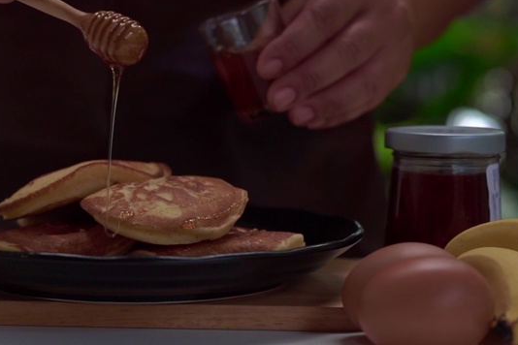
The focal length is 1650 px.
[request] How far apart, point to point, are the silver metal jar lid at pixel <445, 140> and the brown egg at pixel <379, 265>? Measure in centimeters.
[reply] 11.1
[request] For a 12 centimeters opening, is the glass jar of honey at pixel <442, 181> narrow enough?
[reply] Yes
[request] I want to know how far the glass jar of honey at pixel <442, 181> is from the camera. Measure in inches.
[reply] 33.7
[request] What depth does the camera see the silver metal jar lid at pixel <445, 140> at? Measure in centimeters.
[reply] 84.6
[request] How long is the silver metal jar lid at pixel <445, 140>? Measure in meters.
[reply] 0.062
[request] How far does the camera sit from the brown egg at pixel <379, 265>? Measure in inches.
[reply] 29.9
